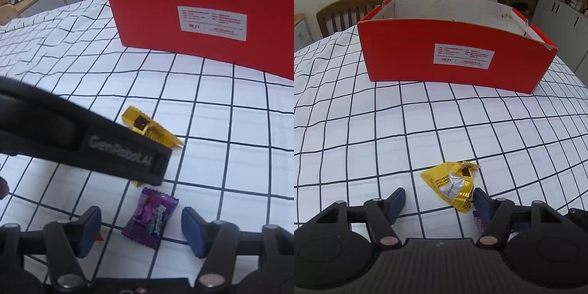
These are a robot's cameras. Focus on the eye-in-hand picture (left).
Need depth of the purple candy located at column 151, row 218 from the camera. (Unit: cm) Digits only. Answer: 16.6
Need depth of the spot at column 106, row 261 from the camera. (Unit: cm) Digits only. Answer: 16.1
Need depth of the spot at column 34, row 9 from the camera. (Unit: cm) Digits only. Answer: 68.2
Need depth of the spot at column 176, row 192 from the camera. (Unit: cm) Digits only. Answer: 18.6
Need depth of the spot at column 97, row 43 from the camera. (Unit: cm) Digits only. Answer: 36.5
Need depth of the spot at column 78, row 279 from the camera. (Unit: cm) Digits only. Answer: 5.5
